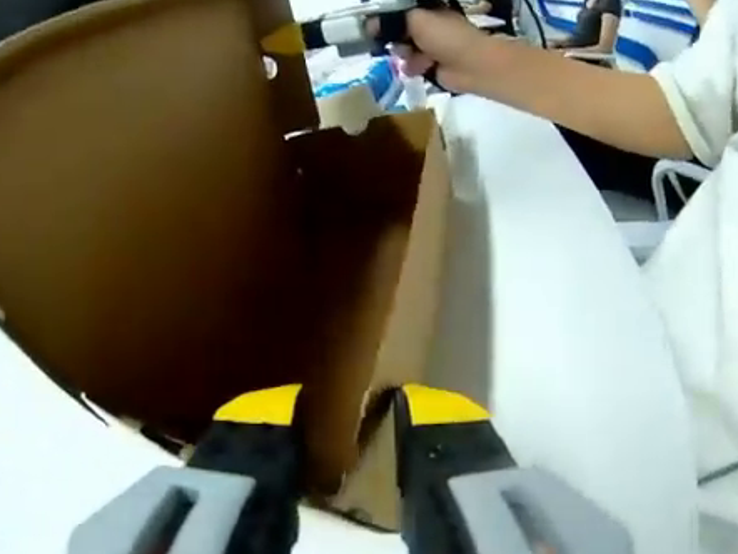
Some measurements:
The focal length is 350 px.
The spot at [231, 15] is at a depth of 0.202 m.
The spot at [252, 67] sits 0.239 m from the camera.
The spot at [493, 219] appears at a camera distance of 0.293 m.
